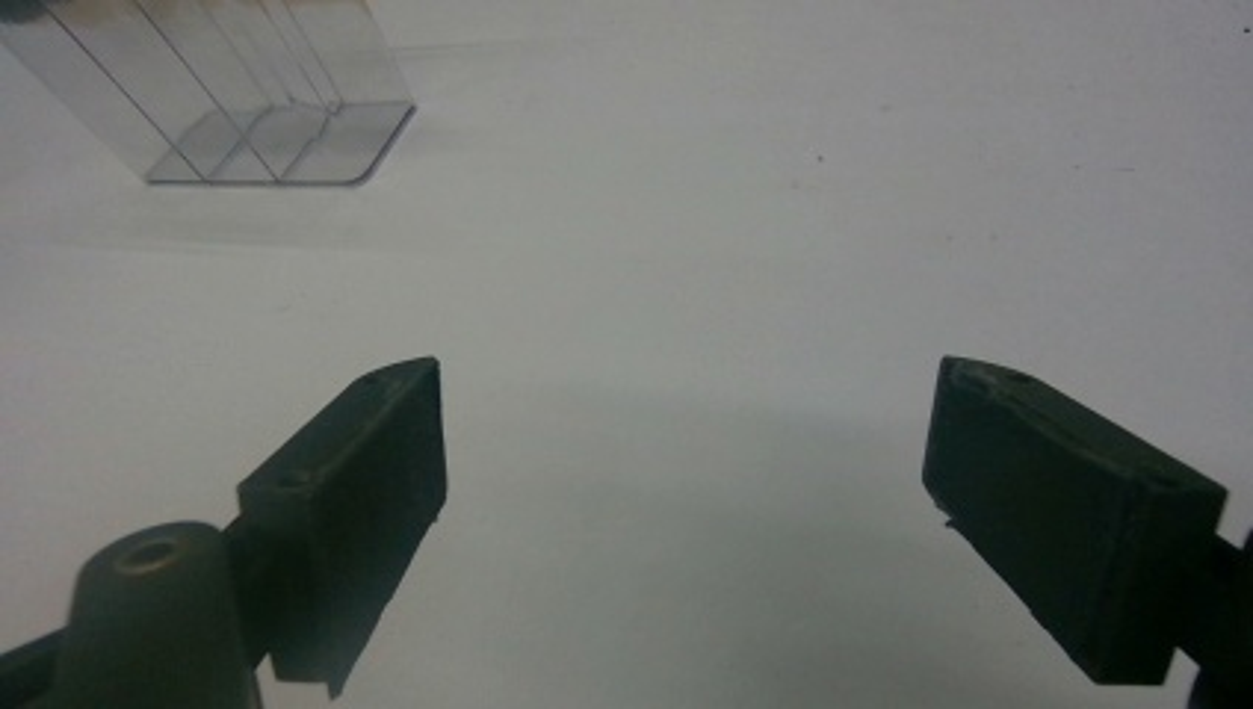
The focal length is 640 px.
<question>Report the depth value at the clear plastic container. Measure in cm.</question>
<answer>Approx. 25 cm.</answer>
